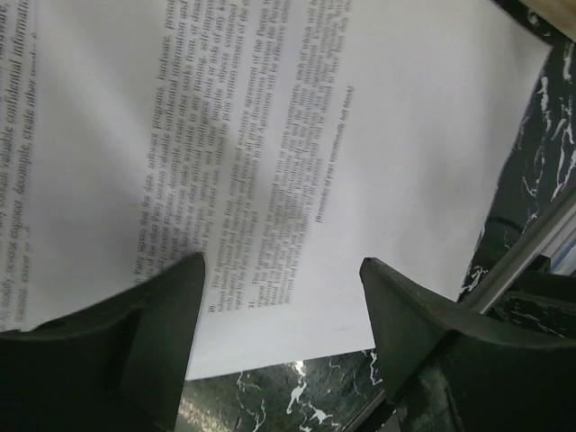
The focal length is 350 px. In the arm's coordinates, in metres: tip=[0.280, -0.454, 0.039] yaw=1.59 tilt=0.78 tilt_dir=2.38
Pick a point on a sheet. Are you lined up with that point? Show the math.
Sheet: at (292, 139)
Where the gripper would land if lowered straight down: (258, 246)
Error right in the image ≈ 0.018 m
Error up in the image ≈ 0.049 m
Image right, in the arm's axes = (cos(yaw), sin(yaw)) = (cos(1.59), sin(1.59)) = (-0.019, 1.000)
Image up, in the arm's axes = (-sin(yaw), cos(yaw)) = (-1.000, -0.019)
Move = error right × image right + error up × image up = 0.018 × (-0.019, 1.000) + 0.049 × (-1.000, -0.019) = (-0.049, 0.017) m
Goal = tip + move = (0.280, -0.454) + (-0.049, 0.017) = (0.231, -0.437) m
Length of the move = √((-0.049)² + 0.017²) = 0.052 m
Lined up (within 0.02 m)? 0.052 ≥ 0.02, so no
